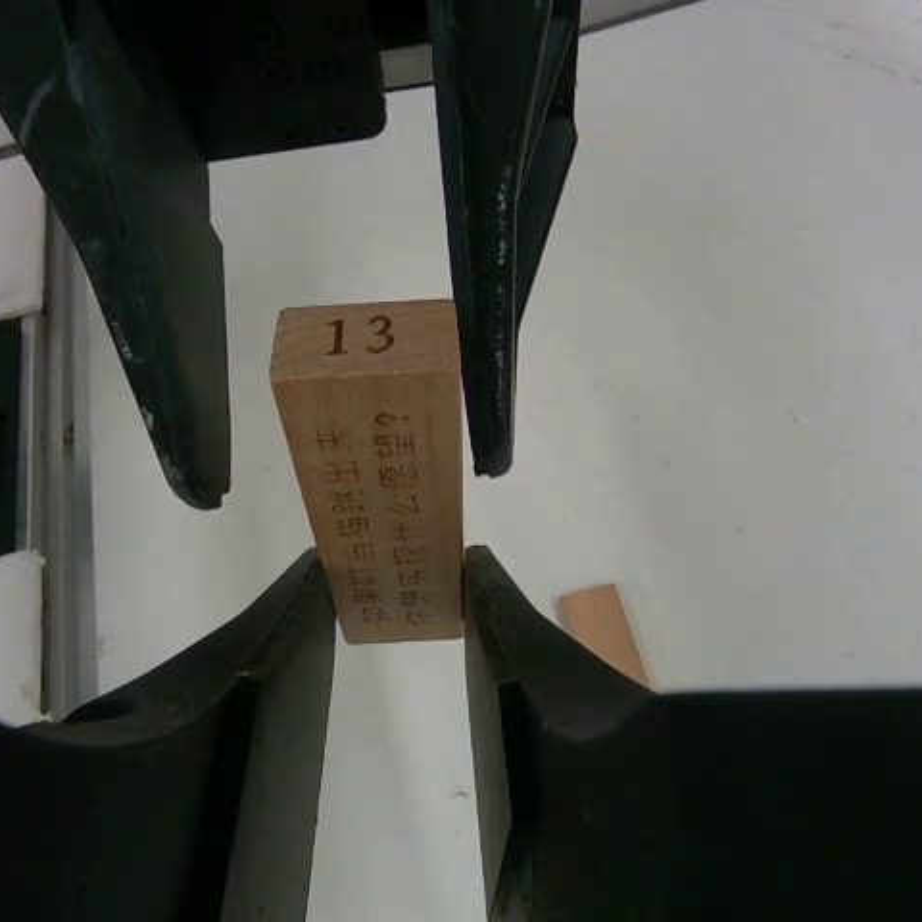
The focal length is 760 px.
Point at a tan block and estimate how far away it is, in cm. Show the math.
Location: (367, 442)
Edge pixels: (297, 477), (462, 468)
Span in pixels = √((462 − 297)² + (477 − 468)²) = 165 px
Physical span ≈ 2.5 cm
Depth = focal length × physical span ÷ span in pixels = 760 × 2.5 ÷ 165 = 11.5 cm
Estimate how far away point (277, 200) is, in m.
0.591
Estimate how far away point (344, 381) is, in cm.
10.0
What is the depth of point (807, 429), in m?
0.432
